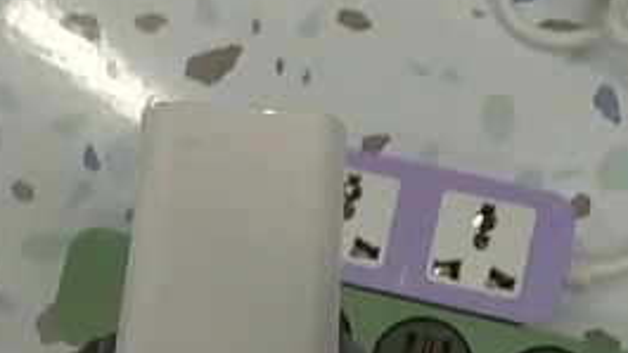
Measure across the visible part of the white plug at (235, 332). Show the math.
Real size ≈ 2.9 cm
Edges: (119, 323), (337, 340)
Size in pixels = √((337 - 119)² + (340 - 323)²) = 219 px
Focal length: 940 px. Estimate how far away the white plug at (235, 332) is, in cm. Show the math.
Depth = focal length × real size / size in pixels = 940 × 2.9 / 219 = 12.4 cm
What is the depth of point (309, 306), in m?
0.124
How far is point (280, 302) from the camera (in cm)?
12.4
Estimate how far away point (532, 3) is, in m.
0.371
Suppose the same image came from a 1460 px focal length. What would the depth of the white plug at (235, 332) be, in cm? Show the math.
Depth = focal length × real size / size in pixels = 1460 × 2.9 / 219 = 19.3 cm
